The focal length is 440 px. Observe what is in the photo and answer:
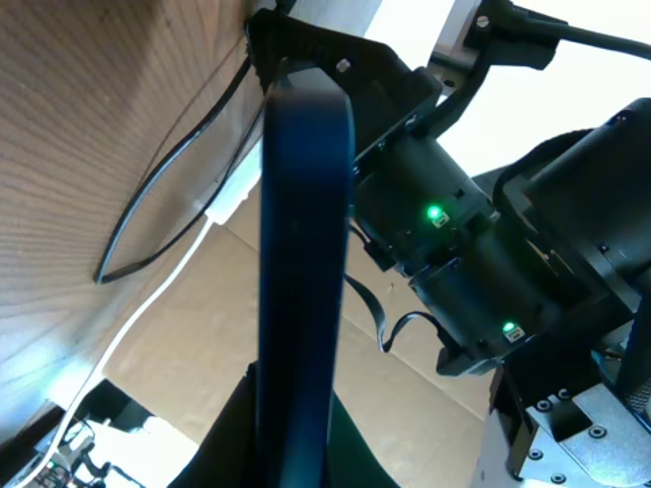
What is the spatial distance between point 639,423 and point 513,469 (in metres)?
0.06

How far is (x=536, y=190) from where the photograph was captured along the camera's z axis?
0.19m

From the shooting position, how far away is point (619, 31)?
0.49m

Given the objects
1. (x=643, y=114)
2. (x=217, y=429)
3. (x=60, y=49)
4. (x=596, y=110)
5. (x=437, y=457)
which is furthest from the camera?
(x=437, y=457)

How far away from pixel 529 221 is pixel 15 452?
1.743 ft

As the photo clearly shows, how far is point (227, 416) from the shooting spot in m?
0.07

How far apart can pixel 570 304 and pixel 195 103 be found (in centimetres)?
21.3

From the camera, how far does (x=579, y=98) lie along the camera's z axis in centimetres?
61.5

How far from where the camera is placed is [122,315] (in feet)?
1.69

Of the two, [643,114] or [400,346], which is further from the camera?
[400,346]

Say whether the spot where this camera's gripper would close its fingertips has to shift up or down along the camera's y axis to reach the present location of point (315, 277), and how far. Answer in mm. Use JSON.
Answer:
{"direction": "up", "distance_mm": 30}

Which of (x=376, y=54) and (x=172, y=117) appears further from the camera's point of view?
(x=172, y=117)

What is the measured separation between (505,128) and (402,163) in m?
0.69

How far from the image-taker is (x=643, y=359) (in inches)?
7.28

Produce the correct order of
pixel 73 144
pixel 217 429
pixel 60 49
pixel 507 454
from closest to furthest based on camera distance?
pixel 217 429
pixel 60 49
pixel 73 144
pixel 507 454

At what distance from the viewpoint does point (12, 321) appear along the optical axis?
22.0 cm

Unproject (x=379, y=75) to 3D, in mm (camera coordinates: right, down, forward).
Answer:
(23, -74, 196)

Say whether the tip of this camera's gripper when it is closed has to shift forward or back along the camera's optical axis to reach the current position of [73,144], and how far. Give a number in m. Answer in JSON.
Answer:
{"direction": "forward", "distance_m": 0.061}

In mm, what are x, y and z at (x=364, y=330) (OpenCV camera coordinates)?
(81, 186, 964)

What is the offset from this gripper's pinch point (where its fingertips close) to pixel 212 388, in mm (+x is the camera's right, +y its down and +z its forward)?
(-241, 283, 853)

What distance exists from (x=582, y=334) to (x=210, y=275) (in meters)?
0.84

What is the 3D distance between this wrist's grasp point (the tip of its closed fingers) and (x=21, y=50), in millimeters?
107

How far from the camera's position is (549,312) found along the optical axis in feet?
0.64

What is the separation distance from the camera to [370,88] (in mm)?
188

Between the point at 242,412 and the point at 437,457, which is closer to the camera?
the point at 242,412

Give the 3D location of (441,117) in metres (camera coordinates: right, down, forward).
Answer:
(0.053, -0.059, 0.211)

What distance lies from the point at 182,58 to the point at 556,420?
226mm
